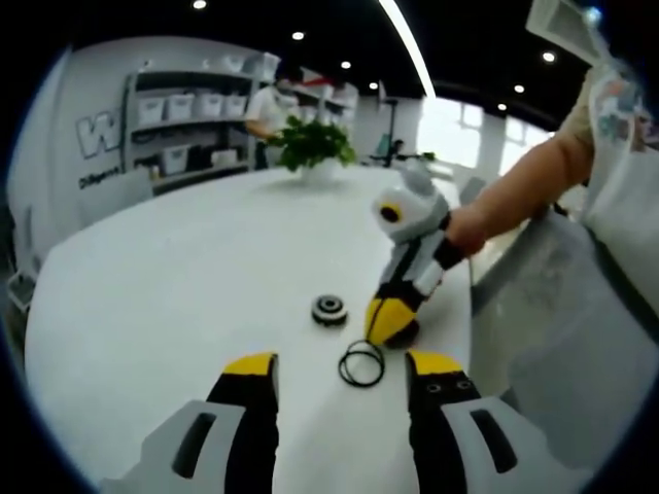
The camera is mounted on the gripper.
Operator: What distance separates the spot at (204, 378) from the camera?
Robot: Approximately 6in.
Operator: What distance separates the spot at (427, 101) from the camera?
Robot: Approximately 146in.
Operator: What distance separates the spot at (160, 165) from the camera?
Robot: Approximately 60in.
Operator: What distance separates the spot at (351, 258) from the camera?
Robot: Approximately 15in.
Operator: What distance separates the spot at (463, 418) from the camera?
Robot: Approximately 2in.
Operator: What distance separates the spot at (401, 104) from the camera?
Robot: Approximately 157in.
